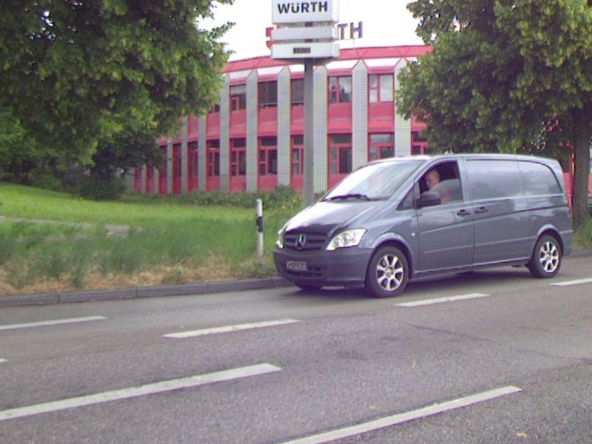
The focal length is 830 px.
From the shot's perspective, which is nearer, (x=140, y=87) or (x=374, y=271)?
(x=374, y=271)

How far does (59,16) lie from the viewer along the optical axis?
1152 centimetres

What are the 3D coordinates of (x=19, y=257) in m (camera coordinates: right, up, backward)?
(-3.63, -0.43, -11.19)

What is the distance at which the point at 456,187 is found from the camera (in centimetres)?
1154

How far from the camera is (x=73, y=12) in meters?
11.9

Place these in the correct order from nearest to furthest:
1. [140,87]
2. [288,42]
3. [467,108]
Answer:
1. [140,87]
2. [467,108]
3. [288,42]

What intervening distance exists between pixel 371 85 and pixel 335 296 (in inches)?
1203

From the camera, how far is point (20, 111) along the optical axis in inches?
574

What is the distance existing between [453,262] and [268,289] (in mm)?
2579

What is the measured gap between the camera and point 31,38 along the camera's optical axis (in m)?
11.4

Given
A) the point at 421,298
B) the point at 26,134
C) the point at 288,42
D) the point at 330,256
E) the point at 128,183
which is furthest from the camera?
the point at 128,183

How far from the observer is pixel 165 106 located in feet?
43.0

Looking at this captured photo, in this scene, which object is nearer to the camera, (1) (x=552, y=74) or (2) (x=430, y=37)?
(1) (x=552, y=74)

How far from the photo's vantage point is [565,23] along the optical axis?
50.7ft

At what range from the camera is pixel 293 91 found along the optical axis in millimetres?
43497

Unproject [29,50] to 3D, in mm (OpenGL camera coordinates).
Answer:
(-3702, 2322, -11630)

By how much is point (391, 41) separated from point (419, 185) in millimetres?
28801

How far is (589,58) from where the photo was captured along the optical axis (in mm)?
16970

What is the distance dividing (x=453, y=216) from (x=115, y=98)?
5316 millimetres

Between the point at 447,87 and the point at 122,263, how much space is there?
31.5ft

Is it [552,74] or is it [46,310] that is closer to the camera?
[46,310]

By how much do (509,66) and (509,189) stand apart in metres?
7.03

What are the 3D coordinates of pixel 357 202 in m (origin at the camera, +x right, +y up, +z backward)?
(0.83, 0.25, -10.82)
